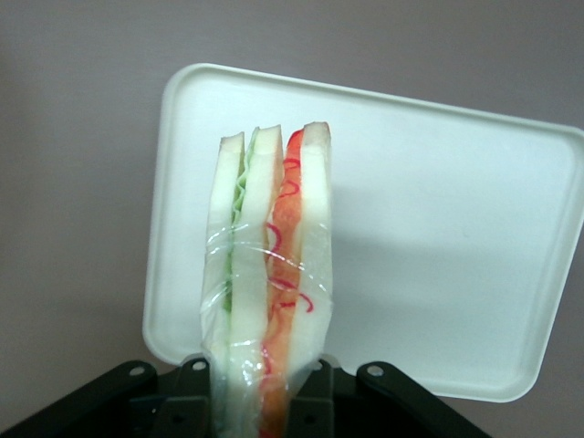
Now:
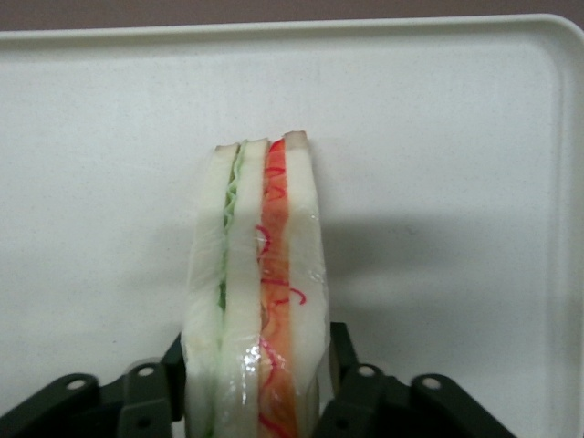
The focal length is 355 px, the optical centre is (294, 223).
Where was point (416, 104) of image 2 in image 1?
[488, 162]
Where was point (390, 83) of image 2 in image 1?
[477, 146]
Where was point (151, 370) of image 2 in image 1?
on the gripper
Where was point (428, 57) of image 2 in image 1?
[503, 136]
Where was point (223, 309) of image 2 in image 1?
moved
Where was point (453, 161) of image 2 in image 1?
[501, 200]
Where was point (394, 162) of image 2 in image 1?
[467, 192]
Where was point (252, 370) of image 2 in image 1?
moved
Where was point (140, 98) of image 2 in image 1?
[338, 122]
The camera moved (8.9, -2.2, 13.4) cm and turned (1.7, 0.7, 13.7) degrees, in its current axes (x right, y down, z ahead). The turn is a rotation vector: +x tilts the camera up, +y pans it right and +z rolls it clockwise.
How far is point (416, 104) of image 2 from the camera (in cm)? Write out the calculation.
Same point in image 1: (488, 162)
Lens distortion: small
With the camera's turn undone = (488, 162) rotated by (-1.7, -0.7, -13.7) degrees = (463, 130)
Shift in x = 463 - 416 = 47 px
Pixels from centre = 463 - 294 = 169 px
Depth = (focal length · move right - pixels from centre · move ahead) / shift = (355 · 8.9 - 169 · 13.4) / 47 = (3159.5 - 2264.6) / 47 = 894.9 / 47 = 19.0 cm
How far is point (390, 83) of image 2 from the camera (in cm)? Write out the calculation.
Same point in image 1: (477, 146)
Lens distortion: small
With the camera's turn undone = (477, 146) rotated by (-1.7, -0.7, -13.7) degrees = (448, 117)
Shift in x = 448 - 390 = 58 px
Pixels from centre = 448 - 294 = 154 px
Depth = (focal length · move right - pixels from centre · move ahead) / shift = (355 · 8.9 - 154 · 13.4) / 58 = (3159.5 - 2063.6) / 58 = 1095.9 / 58 = 18.9 cm
